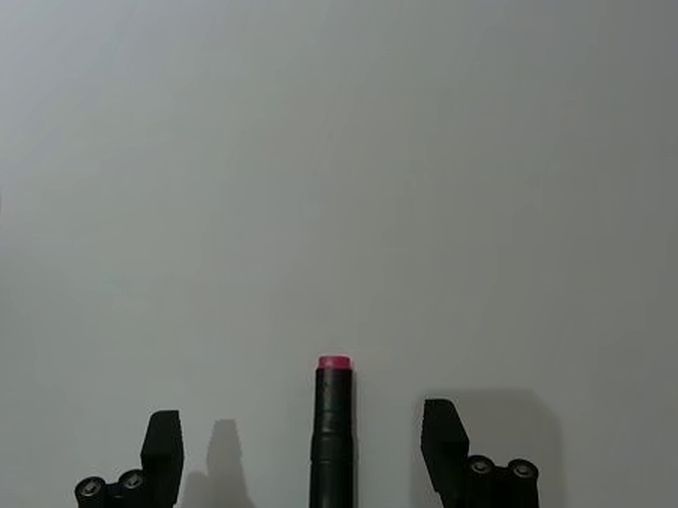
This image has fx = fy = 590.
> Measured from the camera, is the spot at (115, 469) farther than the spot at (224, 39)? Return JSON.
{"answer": false}
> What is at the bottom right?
A black gripper finger
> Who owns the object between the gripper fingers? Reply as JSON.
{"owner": null, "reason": "can't tell from the photo"}
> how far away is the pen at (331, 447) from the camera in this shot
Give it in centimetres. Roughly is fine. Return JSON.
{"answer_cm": 21}
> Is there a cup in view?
No, there is no cup in view.
